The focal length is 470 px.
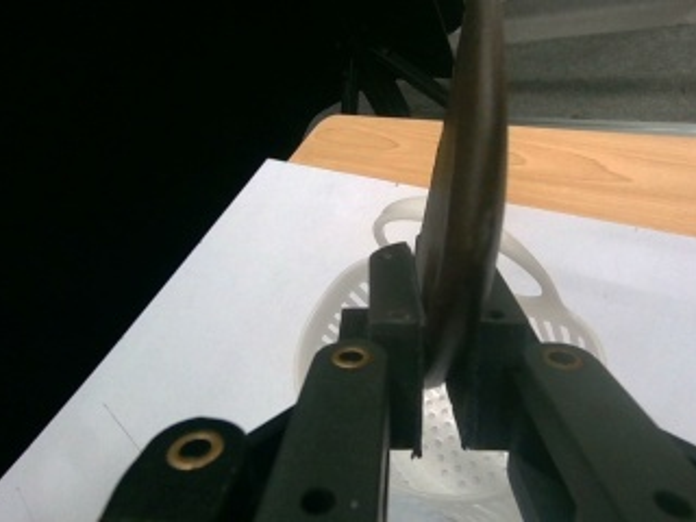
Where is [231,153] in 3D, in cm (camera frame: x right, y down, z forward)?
(-29.9, -28.0, 125.1)

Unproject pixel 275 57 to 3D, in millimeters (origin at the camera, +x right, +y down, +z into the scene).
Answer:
(-196, -556, 1306)

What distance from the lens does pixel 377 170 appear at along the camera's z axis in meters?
0.480

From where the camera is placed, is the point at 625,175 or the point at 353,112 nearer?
the point at 625,175

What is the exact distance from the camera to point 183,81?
1126 mm

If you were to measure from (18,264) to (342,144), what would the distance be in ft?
2.488

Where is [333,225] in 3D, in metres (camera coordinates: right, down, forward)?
(-0.012, -0.033, 0.432)

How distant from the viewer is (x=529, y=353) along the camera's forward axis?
0.073 meters

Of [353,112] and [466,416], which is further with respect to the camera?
[353,112]

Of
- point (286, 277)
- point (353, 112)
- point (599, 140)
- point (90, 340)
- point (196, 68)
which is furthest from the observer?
point (353, 112)

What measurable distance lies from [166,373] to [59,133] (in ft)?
2.470

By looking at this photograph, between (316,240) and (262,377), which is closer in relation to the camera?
(262,377)

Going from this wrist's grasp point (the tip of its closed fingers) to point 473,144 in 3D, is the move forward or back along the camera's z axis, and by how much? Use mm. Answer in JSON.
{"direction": "back", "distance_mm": 45}

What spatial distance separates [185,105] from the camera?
3.743ft

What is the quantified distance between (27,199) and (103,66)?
30.7cm

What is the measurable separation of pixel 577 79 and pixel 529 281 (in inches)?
49.60

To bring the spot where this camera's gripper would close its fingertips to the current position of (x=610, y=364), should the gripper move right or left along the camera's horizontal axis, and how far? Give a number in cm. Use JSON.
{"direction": "right", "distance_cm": 12.5}

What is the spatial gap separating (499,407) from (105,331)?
1.166 metres

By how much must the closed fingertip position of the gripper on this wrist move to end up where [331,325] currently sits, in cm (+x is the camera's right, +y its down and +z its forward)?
(-2.5, 2.8, 14.3)

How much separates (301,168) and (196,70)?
0.786 metres

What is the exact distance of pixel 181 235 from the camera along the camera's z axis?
118.0 cm

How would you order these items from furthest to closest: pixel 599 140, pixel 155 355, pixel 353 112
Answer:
pixel 353 112 > pixel 155 355 > pixel 599 140

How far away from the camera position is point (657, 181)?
1.032ft

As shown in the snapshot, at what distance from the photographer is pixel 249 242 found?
0.482 meters

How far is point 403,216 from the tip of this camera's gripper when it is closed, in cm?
28.4

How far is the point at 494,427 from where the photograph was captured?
79mm

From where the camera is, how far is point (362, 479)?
0.052 metres
